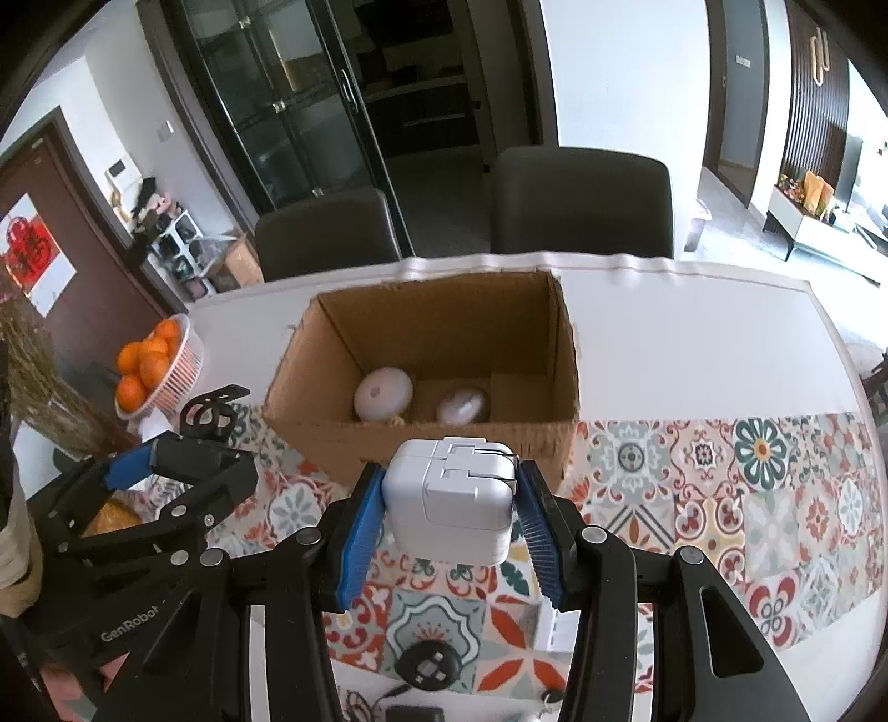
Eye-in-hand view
| est. distance the large brown cardboard box seen at column 494, row 332 to the white power adapter seen at column 448, row 492 | 9.7 inches |
| the white power adapter seen at column 448, row 492 grasp width | 1.5 inches |
| depth at the white power adapter seen at column 448, row 492 | 3.7 inches |
| the large brown cardboard box seen at column 494, row 332 depth | 12.7 inches |
